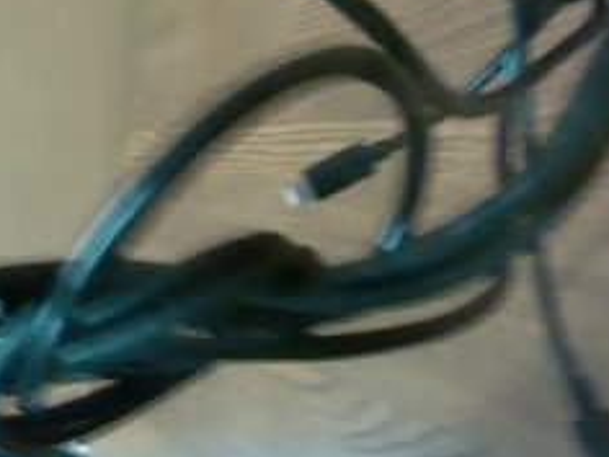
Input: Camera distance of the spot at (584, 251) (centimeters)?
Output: roughly 39.3 centimeters
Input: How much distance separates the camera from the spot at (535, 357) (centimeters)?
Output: roughly 40.9 centimeters
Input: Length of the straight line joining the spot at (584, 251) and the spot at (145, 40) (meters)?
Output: roughly 0.622 meters
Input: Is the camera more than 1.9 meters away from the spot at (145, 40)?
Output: no
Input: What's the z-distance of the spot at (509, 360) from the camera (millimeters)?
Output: roughly 422 millimeters
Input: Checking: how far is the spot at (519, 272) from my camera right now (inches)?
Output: roughly 16.6 inches
